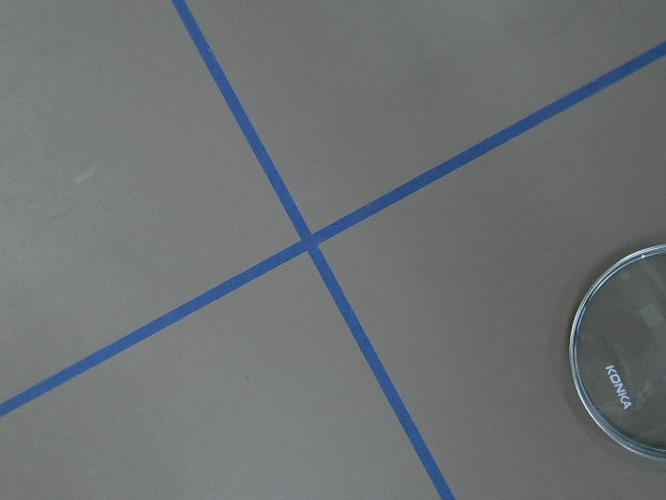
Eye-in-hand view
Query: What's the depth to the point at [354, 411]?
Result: 41.1 centimetres.
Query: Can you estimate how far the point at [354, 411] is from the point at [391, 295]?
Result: 10.4 centimetres.
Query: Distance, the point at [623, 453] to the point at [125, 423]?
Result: 42.4 centimetres.
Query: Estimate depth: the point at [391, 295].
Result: 41.1 centimetres.
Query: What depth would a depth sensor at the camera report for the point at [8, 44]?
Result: 42.7 centimetres.
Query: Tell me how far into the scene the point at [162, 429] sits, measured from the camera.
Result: 41.8 centimetres.
